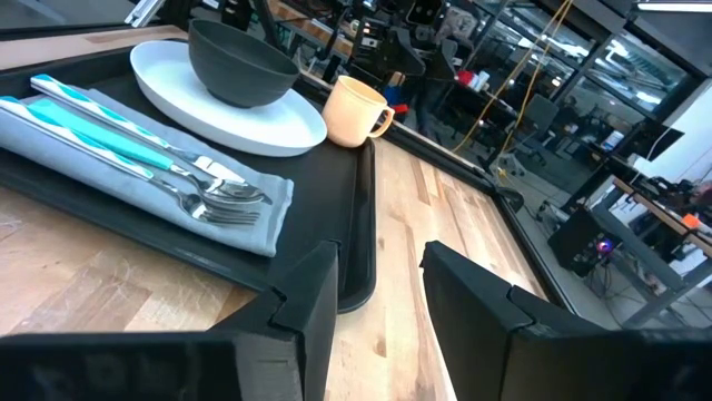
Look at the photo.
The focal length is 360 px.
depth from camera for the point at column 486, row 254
53.0 centimeters
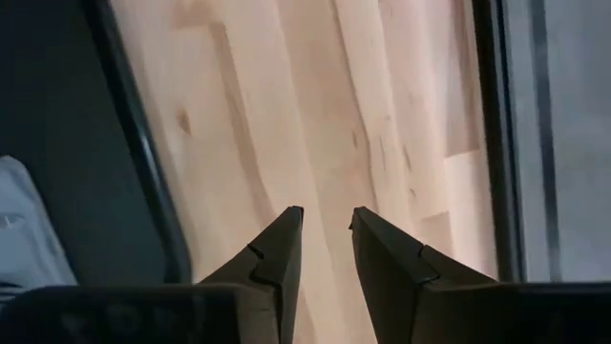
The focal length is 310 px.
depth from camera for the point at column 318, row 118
26.3 centimeters
